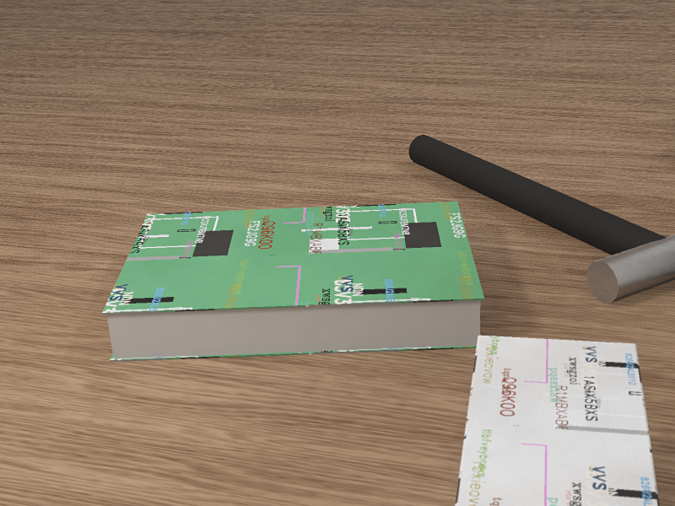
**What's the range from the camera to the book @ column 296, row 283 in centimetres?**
58.7 cm

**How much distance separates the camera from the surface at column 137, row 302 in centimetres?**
57.5 cm

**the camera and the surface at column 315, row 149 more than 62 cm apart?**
yes

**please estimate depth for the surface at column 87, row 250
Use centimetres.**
72.3 cm

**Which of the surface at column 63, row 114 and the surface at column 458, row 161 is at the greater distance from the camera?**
the surface at column 63, row 114

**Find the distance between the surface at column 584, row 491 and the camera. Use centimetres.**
33.7 cm

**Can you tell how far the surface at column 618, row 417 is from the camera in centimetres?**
37.5 cm

